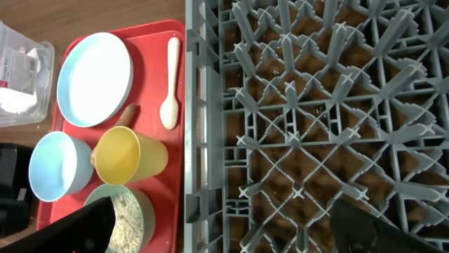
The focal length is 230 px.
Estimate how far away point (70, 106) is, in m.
0.45
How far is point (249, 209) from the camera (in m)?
0.29
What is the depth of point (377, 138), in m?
0.26
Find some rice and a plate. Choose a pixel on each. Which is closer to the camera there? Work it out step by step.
Rice: pixel (127, 235), depth ~ 35.1 cm
Plate: pixel (95, 74), depth ~ 44.6 cm
Compare the depths: 35.1 < 44.6
Closer to the camera: rice
